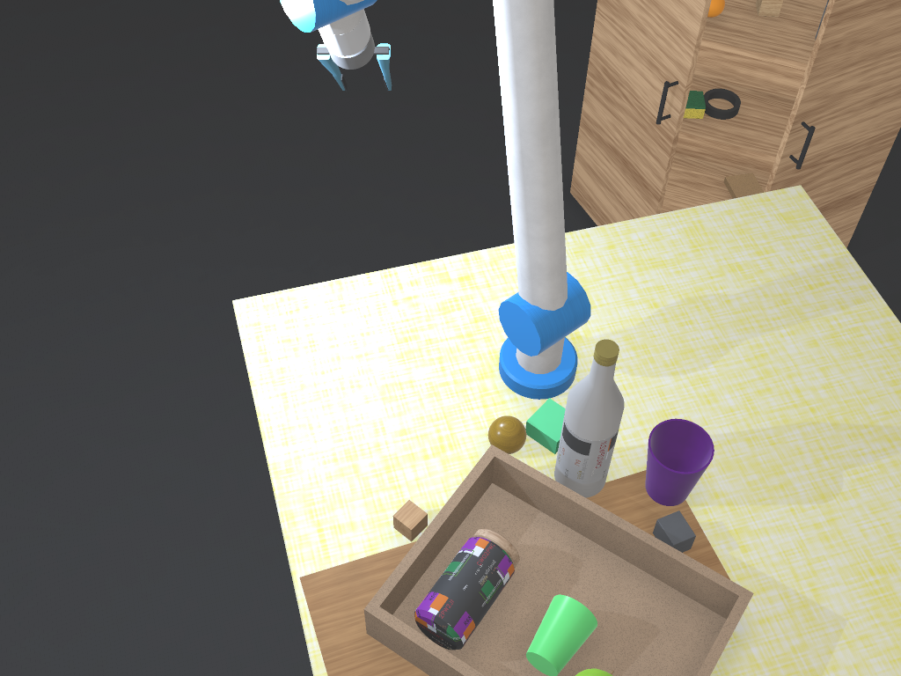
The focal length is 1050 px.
The distance between the lens and the cup seen at (560, 635) is 4.4 ft.
Measured from the camera, the ball seen at (507, 434) is 5.0 ft away.
The estimated distance from the jar seen at (467, 589) to the block seen at (546, 425) is 1.0 ft.
Checking the jar seen at (467, 589) against the block seen at (546, 425), the farther from the camera turns out to be the block.
